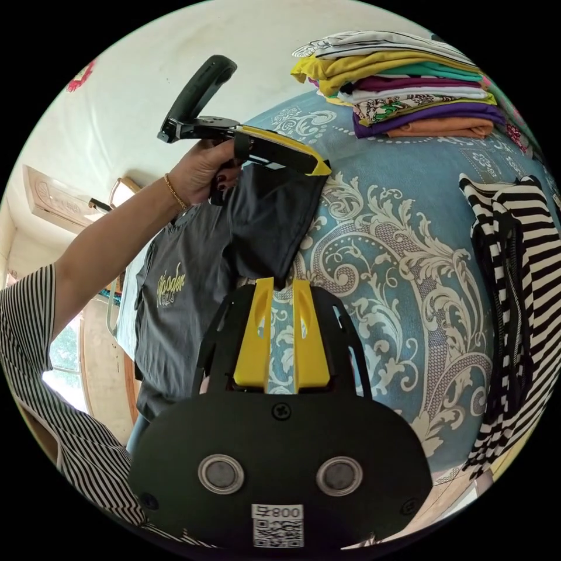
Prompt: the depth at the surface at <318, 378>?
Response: Approximately 6.0 centimeters.

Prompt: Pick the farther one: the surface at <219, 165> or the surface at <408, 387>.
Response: The surface at <219, 165>.

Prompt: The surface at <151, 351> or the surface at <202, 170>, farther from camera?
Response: The surface at <151, 351>.

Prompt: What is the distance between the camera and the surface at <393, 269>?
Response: Approximately 14.1 centimeters.

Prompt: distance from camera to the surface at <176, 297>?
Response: Approximately 34.7 centimeters.

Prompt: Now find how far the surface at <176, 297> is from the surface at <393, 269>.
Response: Approximately 42.0 centimeters.

